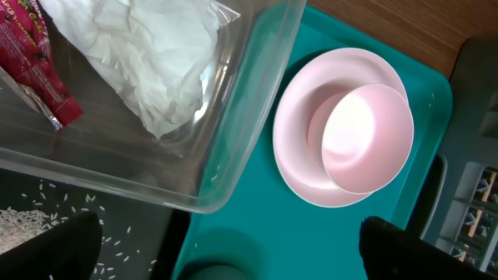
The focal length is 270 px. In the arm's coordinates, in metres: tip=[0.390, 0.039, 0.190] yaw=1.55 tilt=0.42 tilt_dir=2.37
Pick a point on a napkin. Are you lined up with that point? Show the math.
Napkin: at (143, 47)
Spot straight below the gripper: (176, 135)
Error right in the picture ≈ -0.029 m
Error up in the picture ≈ 0.080 m
Picture right, in the arm's axes = (cos(yaw), sin(yaw)) = (cos(1.55), sin(1.55)) = (0.021, 1.000)
Picture up, in the arm's axes = (-sin(yaw), cos(yaw)) = (-1.000, 0.021)
Move = error right · picture right + error up · picture up = -0.029 · (0.021, 1.000) + 0.080 · (-1.000, 0.021) = (-0.081, -0.027) m
Target = tip + move = (0.390, 0.039) + (-0.081, -0.027) = (0.309, 0.012) m
Length of the move = √((-0.081)² + (-0.027)²) = 0.085 m
Lined up (within 0.02 m)? 0.085 ≥ 0.02, so no
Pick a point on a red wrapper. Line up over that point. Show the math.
Red wrapper: at (27, 55)
Spot straight below the gripper: (176, 135)
Error right in the picture ≈ -0.113 m
Error up in the picture ≈ 0.072 m
Picture right, in the arm's axes = (cos(yaw), sin(yaw)) = (cos(1.55), sin(1.55)) = (0.021, 1.000)
Picture up, in the arm's axes = (-sin(yaw), cos(yaw)) = (-1.000, 0.021)
Move = error right · picture right + error up · picture up = -0.113 · (0.021, 1.000) + 0.072 · (-1.000, 0.021) = (-0.074, -0.111) m
Target = tip + move = (0.390, 0.039) + (-0.074, -0.111) = (0.316, -0.072) m
Length of the move = √((-0.074)² + (-0.111)²) = 0.133 m
Lined up before the move (within 0.02 m)? 0.133 ≥ 0.02, so no
